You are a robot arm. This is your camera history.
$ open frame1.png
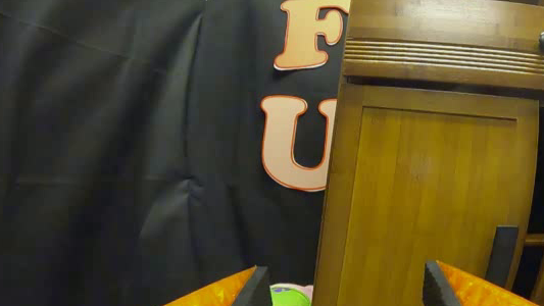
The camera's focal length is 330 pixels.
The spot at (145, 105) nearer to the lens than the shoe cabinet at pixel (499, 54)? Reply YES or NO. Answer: NO
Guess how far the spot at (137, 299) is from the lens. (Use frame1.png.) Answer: about 880 millimetres
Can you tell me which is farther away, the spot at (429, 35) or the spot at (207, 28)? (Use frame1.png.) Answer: the spot at (207, 28)
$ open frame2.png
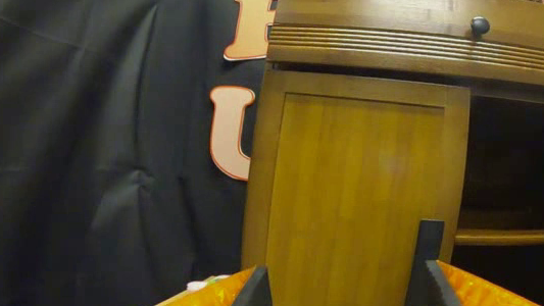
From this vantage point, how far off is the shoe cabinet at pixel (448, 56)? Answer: about 358 millimetres
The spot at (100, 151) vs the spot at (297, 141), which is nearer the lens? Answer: the spot at (297, 141)
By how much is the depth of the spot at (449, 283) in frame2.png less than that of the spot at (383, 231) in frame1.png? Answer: 294 millimetres
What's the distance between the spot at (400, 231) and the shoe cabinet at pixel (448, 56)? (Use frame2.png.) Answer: about 269 millimetres
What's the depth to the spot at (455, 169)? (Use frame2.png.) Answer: about 366 millimetres
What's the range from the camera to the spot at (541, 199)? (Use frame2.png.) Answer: about 537 millimetres
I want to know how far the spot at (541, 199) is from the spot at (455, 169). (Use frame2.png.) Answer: about 406 millimetres
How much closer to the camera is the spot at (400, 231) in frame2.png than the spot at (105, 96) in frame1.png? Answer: 389 millimetres
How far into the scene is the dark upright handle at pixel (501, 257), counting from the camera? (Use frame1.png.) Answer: about 315 millimetres
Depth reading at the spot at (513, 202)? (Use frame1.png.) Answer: about 340 millimetres
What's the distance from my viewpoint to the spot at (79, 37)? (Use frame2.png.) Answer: about 764 millimetres
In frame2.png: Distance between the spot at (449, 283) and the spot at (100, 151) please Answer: about 1002 millimetres
